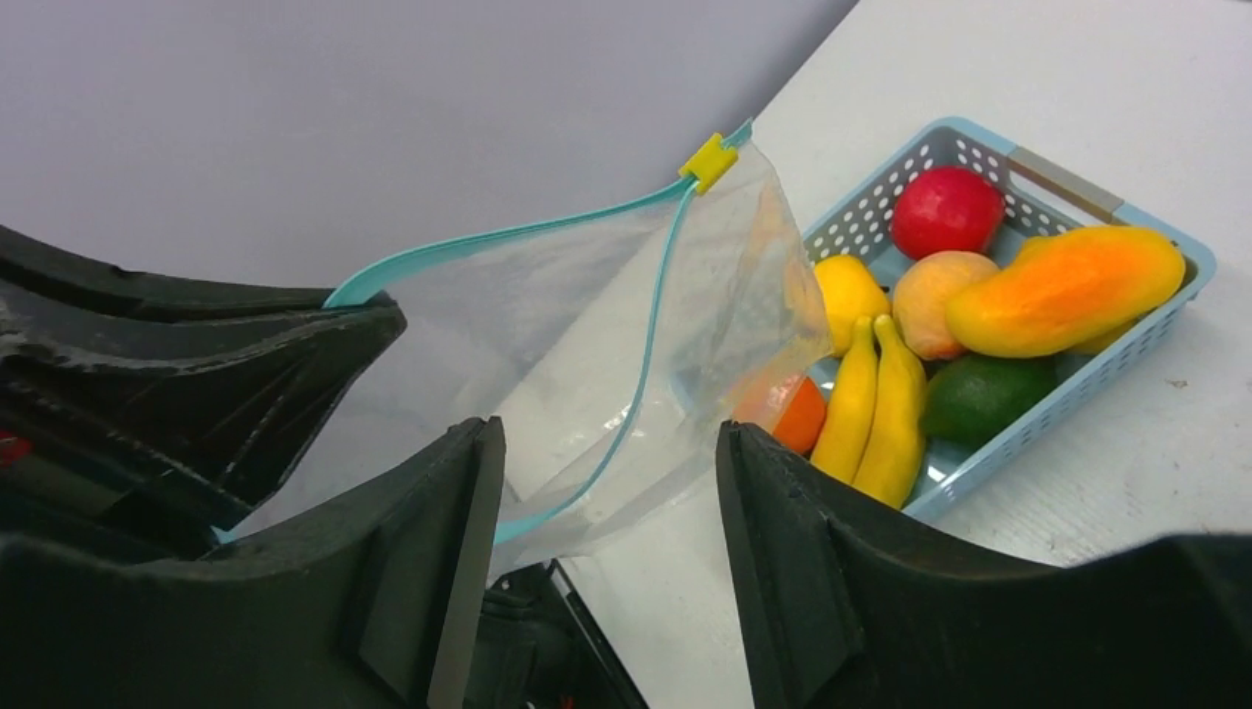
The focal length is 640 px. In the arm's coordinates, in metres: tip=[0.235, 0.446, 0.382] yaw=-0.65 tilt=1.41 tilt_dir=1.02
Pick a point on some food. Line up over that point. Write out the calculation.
Food: at (945, 272)
Spot straight below the gripper: (912, 614)
Gap right in the picture ≈ 0.078 m
Gap up in the picture ≈ 0.204 m
Picture right, in the arm's axes = (cos(yaw), sin(yaw)) = (cos(-0.65), sin(-0.65)) = (0.796, -0.605)
Picture up, in the arm's axes = (-sin(yaw), cos(yaw)) = (0.605, 0.796)
Move = gap right × picture right + gap up × picture up = 0.078 × (0.796, -0.605) + 0.204 × (0.605, 0.796) = (0.186, 0.115) m
Target = tip + move = (0.235, 0.446) + (0.186, 0.115) = (0.421, 0.561) m
Length of the move = √(0.186² + 0.115²) = 0.219 m
Lined up already (within 0.02 m)? 0.219 ≥ 0.02, so no
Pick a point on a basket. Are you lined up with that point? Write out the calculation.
Basket: at (1050, 213)
Spot straight below the gripper: (912, 614)
Gap right in the picture ≈ 0.152 m
Gap up in the picture ≈ 0.243 m
Picture right, in the arm's axes = (cos(yaw), sin(yaw)) = (cos(-0.65), sin(-0.65)) = (0.796, -0.605)
Picture up, in the arm's axes = (-sin(yaw), cos(yaw)) = (0.605, 0.796)
Move = gap right × picture right + gap up × picture up = 0.152 × (0.796, -0.605) + 0.243 × (0.605, 0.796) = (0.268, 0.101) m
Target = tip + move = (0.235, 0.446) + (0.268, 0.101) = (0.503, 0.547) m
Length of the move = √(0.268² + 0.101²) = 0.286 m
Lined up (within 0.02 m)? 0.286 ≥ 0.02, so no
